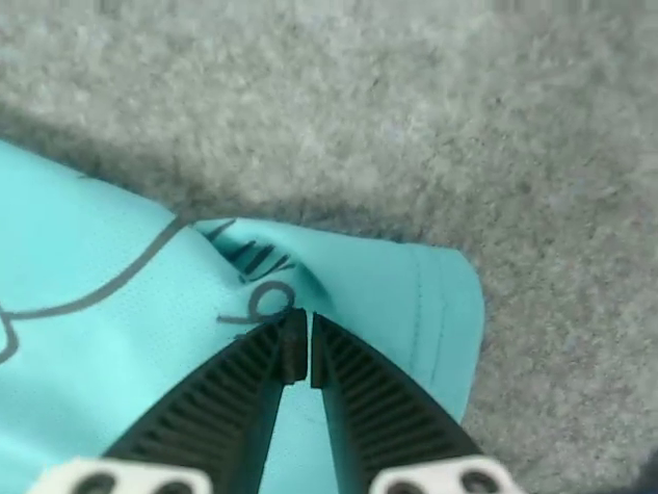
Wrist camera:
Find the depth of the point at (48, 254). (Unit: cm) No need to be exact. Return JSON.
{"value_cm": 12}
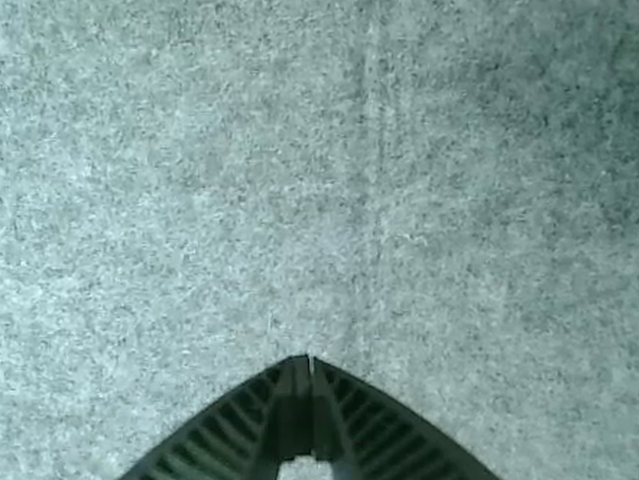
Find the depth of the point at (537, 302). (Unit: cm) No need to be exact. Return JSON.
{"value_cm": 18}
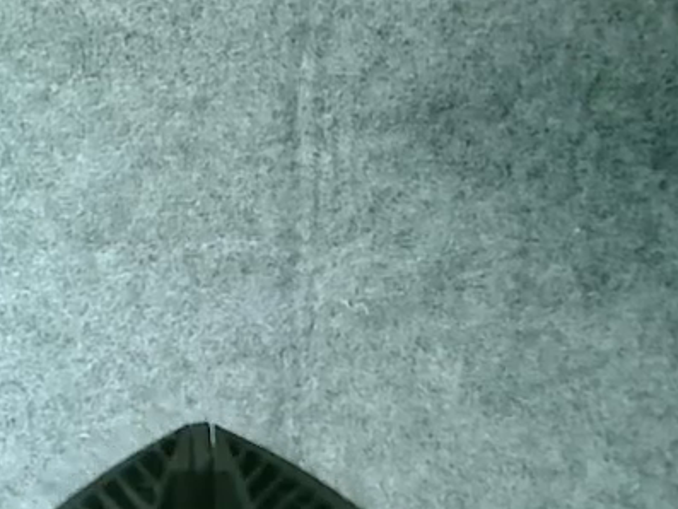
Find the depth of the point at (226, 26). (Unit: cm) No need to be exact. Return JSON.
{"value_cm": 19}
